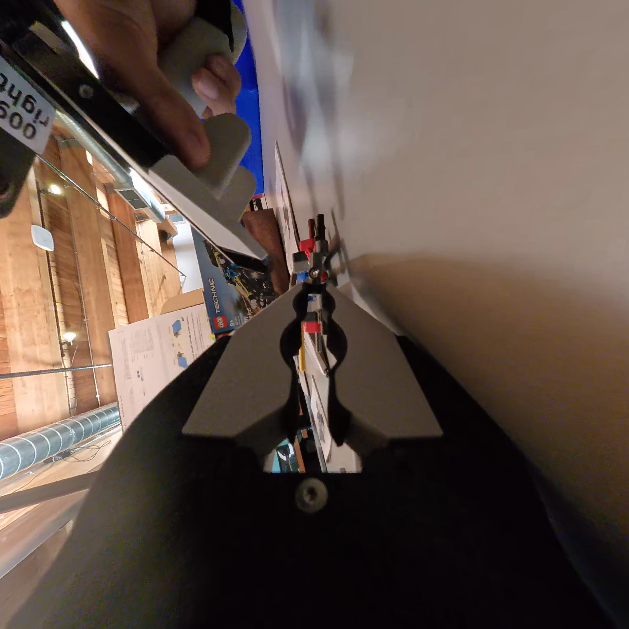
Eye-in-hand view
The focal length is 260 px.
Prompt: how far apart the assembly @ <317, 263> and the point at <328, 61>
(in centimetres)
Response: 9.1 cm or so.

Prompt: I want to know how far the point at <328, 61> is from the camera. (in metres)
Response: I'd estimate 0.118 m.

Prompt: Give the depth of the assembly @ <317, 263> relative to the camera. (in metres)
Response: Approximately 0.151 m.

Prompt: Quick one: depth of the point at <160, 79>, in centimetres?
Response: Roughly 12.3 cm from the viewpoint.

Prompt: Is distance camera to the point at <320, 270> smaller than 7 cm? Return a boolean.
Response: false

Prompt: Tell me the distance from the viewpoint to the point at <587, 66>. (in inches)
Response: Maybe 1.4 in.

